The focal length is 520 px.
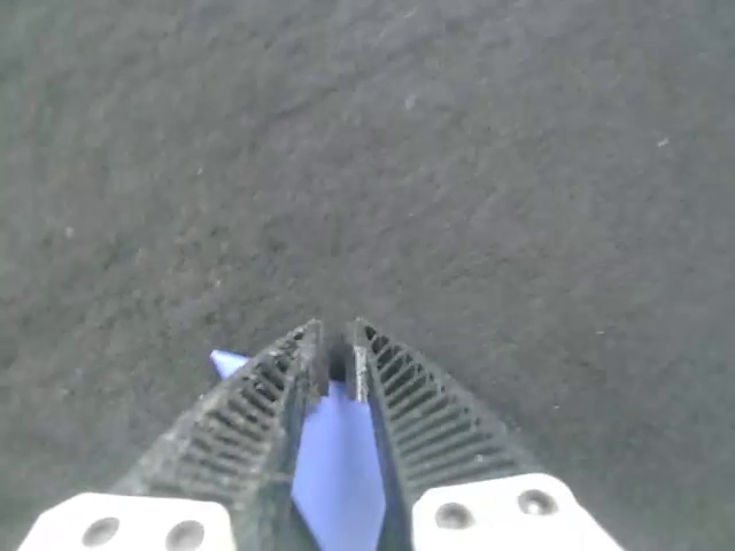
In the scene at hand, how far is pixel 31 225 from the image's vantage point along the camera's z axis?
0.133 m

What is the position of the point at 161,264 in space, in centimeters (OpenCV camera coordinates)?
(-5.3, -0.1, 13.8)

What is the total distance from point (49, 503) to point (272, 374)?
0.069 meters

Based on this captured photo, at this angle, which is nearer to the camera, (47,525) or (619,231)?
(47,525)

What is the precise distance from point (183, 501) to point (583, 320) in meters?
0.126

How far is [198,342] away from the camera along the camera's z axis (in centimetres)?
13.7

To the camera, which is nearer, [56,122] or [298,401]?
[298,401]

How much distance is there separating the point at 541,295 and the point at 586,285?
16 mm

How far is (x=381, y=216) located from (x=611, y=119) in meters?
0.090

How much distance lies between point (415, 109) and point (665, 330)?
0.103 metres

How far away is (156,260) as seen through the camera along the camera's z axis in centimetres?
13.8

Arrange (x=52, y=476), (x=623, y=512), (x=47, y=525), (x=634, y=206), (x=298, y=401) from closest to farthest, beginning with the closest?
(x=47, y=525), (x=298, y=401), (x=52, y=476), (x=623, y=512), (x=634, y=206)

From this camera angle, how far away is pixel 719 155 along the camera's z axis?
0.184 m

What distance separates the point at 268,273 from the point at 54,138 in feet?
0.215

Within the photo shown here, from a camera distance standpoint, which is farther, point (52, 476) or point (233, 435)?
point (52, 476)

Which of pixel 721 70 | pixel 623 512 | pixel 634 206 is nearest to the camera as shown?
pixel 623 512

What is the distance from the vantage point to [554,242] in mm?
162

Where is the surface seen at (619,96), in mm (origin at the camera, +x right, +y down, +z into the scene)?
(88, -58, 179)

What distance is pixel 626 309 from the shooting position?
16.2cm

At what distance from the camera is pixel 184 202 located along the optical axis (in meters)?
0.141

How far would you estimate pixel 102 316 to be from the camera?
0.134 m

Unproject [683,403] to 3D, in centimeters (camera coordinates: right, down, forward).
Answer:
(9.8, 4.2, 15.9)

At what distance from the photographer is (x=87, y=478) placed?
0.421ft
